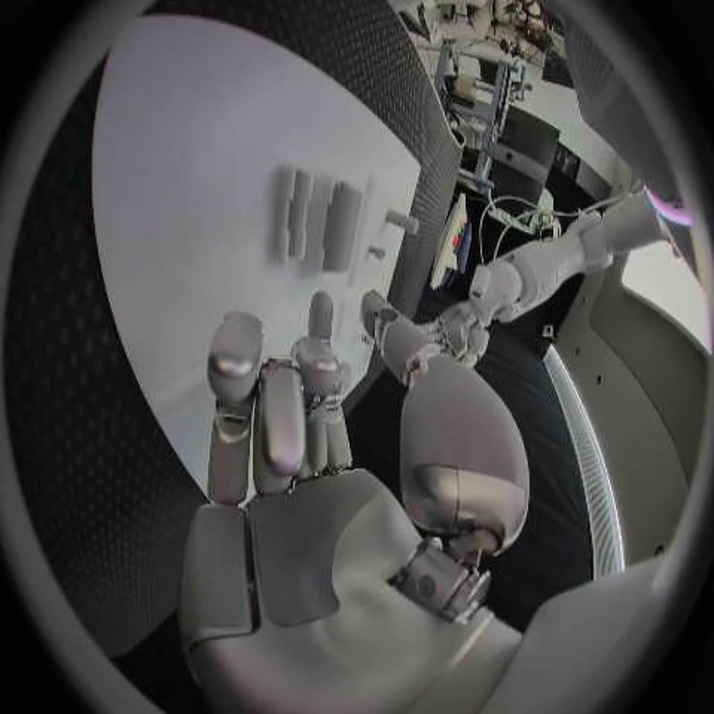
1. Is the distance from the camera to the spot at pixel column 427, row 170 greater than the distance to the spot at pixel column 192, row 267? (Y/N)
Y
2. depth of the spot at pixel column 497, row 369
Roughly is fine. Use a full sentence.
Seen from the camera, the spot at pixel column 497, row 369 lies at a depth of 168 centimetres.
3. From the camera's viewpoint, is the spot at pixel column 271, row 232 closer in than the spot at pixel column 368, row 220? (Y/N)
Y
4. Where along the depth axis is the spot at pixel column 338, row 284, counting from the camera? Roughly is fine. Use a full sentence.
The depth at the spot at pixel column 338, row 284 is 23 centimetres.
